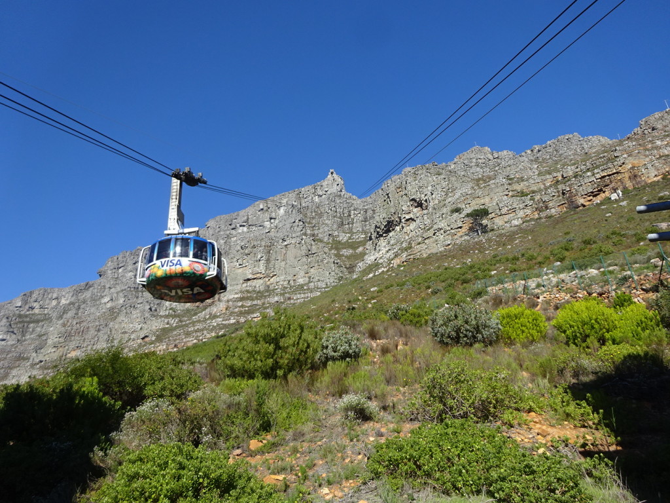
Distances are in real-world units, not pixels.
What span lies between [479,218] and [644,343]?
5327 cm

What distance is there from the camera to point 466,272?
96.7 ft

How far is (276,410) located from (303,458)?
6.21 feet

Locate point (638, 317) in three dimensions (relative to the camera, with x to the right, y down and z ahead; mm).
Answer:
(8432, 1824, 8883)

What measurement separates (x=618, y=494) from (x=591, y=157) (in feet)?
226

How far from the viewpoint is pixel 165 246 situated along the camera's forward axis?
8383 mm

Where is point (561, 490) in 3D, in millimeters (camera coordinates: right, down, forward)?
(2482, 2626, 3516)

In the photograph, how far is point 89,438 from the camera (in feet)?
21.5

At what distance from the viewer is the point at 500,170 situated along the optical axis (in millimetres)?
73375

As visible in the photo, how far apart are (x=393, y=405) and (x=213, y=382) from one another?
22.1 feet

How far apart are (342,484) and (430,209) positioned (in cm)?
7379

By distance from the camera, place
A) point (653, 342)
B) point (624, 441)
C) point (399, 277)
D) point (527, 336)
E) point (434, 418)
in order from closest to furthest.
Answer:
point (624, 441)
point (434, 418)
point (653, 342)
point (527, 336)
point (399, 277)

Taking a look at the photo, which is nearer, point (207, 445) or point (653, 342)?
point (207, 445)

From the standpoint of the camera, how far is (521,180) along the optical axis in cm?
6116

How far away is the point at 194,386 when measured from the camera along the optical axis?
943cm

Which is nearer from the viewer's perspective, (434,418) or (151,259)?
(434,418)

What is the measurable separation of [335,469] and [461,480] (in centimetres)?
197

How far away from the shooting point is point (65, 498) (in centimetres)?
492

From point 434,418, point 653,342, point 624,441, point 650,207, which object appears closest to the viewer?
point 650,207

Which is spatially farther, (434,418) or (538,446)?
(434,418)

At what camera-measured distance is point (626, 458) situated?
13.6ft

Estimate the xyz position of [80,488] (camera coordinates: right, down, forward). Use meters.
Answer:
(-4.07, 3.80, 5.12)

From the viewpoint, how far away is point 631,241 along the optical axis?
22.0 meters
